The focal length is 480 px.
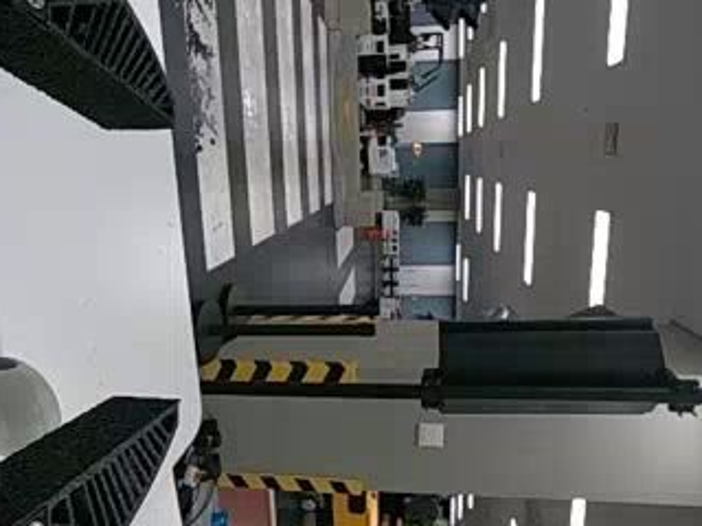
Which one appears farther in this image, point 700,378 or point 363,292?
point 363,292

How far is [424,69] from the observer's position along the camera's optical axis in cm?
1263.2

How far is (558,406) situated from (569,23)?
460.6 cm

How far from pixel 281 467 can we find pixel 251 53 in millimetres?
2613

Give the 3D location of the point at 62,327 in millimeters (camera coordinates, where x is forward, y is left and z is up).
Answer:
(447, 270, -61)

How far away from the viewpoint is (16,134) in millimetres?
396

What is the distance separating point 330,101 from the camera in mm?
6319

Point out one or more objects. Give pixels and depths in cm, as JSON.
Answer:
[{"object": "scanner", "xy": [18, 406], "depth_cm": 31.7}]

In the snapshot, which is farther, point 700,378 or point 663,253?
point 663,253

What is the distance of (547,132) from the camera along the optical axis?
18.449 feet

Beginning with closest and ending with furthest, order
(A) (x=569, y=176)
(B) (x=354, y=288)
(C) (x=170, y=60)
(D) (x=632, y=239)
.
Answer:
(C) (x=170, y=60), (D) (x=632, y=239), (A) (x=569, y=176), (B) (x=354, y=288)

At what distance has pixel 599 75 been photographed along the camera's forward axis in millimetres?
4034

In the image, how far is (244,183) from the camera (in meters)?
3.09

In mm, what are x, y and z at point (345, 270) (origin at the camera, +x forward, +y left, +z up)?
(7765, 84, -123)

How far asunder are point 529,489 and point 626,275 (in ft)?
6.46

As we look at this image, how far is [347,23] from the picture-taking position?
6243mm

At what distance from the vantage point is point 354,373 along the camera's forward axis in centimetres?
239.2

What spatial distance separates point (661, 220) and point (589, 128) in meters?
1.59
